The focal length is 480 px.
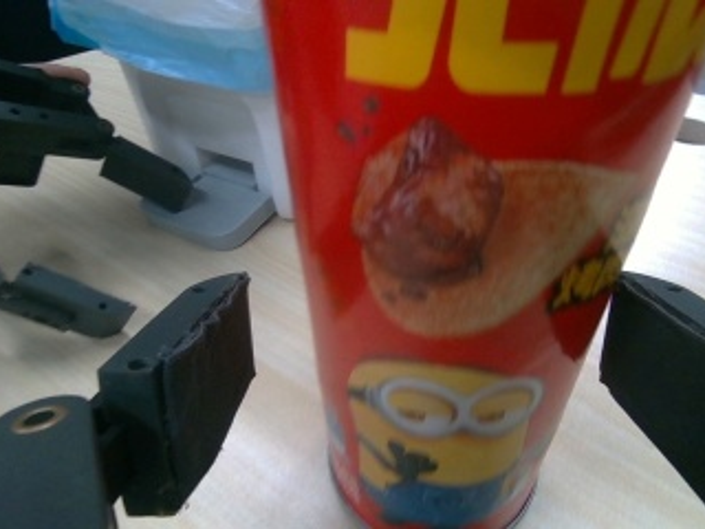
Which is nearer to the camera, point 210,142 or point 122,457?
point 122,457

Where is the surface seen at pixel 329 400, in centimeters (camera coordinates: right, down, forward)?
(-0.4, 2.7, 9.6)

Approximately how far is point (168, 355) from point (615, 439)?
15.8cm

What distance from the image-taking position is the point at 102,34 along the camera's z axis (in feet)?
0.65

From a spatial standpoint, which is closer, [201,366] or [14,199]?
[201,366]

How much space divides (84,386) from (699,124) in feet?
1.36

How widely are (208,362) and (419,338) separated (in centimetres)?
3.5

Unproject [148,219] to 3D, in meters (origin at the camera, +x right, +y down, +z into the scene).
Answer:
(-0.112, -0.025, 0.270)

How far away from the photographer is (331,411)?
0.10 m

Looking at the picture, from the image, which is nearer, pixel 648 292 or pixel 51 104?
pixel 648 292

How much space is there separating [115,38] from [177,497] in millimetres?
190

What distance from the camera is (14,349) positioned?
20.3cm

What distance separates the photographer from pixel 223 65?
0.20 meters

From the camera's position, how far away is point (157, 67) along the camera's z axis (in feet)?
0.64

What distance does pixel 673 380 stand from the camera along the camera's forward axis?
0.244 feet

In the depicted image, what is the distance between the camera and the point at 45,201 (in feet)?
0.94

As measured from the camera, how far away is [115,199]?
287 mm

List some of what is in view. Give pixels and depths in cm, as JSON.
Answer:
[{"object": "can", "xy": [479, 254], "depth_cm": 5.9}]
